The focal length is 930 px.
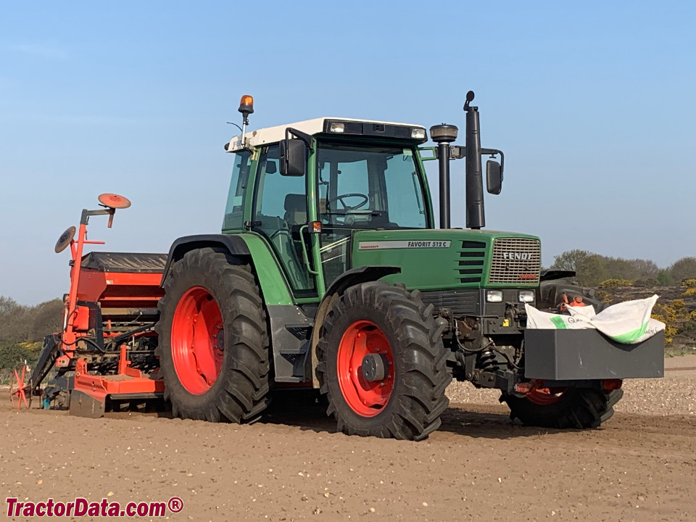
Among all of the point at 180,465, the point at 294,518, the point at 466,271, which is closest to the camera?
the point at 294,518

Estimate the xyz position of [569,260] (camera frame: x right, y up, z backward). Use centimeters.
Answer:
(945, 2, -3962)

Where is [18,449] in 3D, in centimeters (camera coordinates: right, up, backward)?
(-250, -143, -704)

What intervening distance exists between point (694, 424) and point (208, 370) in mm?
4887

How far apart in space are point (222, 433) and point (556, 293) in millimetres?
3226

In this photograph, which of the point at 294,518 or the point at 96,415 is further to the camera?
the point at 96,415

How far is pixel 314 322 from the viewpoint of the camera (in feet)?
27.7

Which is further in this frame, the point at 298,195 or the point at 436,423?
the point at 298,195

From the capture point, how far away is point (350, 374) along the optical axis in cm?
795

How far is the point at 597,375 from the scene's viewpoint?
7250mm

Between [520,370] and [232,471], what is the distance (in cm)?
265

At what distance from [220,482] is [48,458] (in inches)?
62.5

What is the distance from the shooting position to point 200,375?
9.78 metres

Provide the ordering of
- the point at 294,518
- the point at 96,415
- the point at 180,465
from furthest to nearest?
1. the point at 96,415
2. the point at 180,465
3. the point at 294,518

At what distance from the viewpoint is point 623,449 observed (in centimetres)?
714

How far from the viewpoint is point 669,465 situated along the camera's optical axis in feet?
20.7

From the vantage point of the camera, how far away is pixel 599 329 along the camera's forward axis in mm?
7289

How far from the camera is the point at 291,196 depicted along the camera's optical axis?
9.07m

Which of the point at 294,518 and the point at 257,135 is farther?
the point at 257,135

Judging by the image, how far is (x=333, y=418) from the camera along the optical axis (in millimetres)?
9367

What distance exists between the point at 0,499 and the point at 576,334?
428 centimetres

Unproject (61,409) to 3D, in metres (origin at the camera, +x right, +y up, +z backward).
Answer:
(-3.19, -1.66, -10.33)

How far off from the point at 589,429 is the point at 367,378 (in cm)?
230
